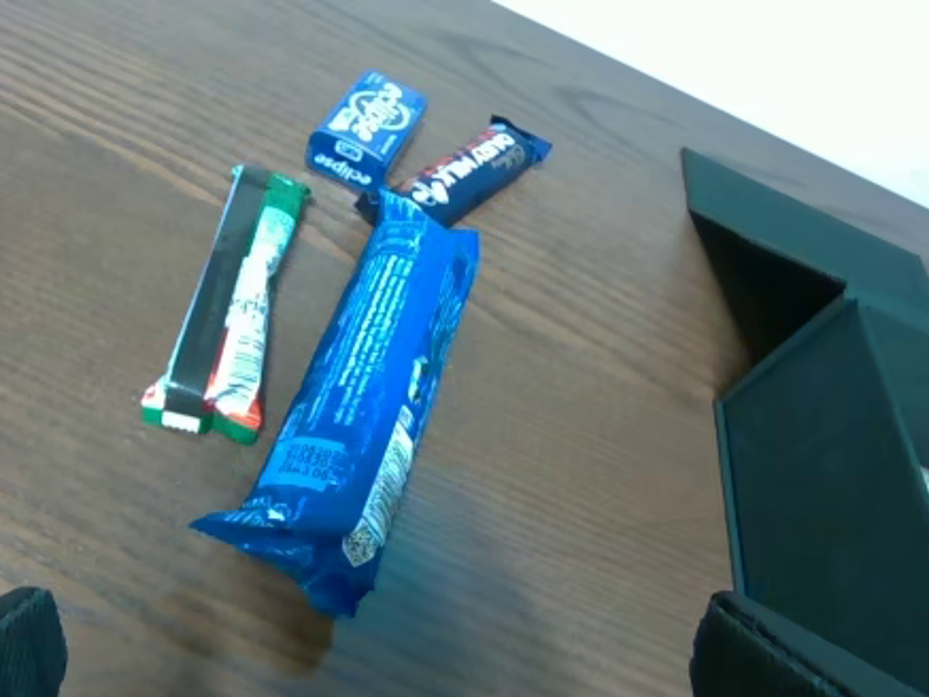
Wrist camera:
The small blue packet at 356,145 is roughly 4 centimeters across.
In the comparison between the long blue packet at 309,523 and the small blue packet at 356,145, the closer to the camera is the long blue packet.
